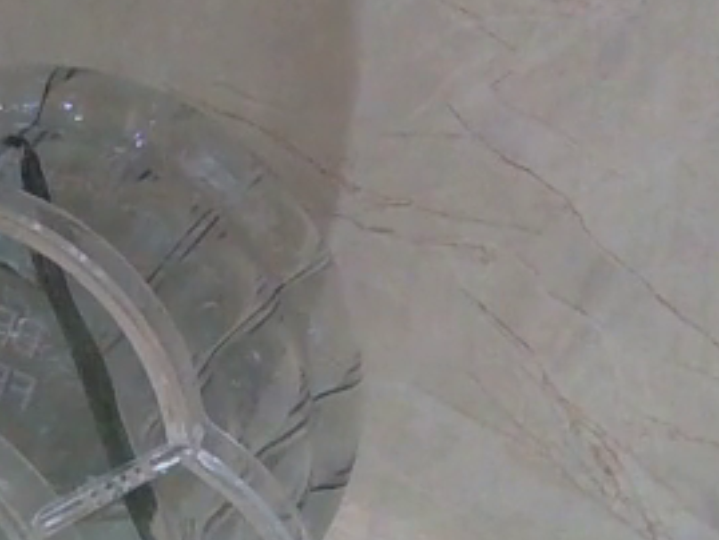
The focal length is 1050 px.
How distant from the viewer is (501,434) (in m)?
0.204

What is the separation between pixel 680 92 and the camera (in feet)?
0.617

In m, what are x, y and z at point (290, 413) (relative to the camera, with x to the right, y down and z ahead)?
(-0.014, 0.027, 0.200)

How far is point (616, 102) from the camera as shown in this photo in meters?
0.188

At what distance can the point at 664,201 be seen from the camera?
193 mm

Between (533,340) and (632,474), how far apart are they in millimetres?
32

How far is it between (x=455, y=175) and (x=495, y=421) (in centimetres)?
4.7

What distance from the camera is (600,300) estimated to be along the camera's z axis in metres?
0.197

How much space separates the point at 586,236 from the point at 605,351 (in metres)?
0.022

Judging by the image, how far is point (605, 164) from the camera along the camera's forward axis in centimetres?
19.1

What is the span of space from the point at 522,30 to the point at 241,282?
0.067m

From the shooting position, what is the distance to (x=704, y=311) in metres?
0.198

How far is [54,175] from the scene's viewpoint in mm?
186

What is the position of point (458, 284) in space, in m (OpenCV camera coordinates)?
(0.017, 0.002, 0.196)

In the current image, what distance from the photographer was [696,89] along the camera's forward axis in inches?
7.40

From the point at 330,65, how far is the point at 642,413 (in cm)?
8.6

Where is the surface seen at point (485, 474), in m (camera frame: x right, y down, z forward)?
(0.023, 0.038, 0.206)
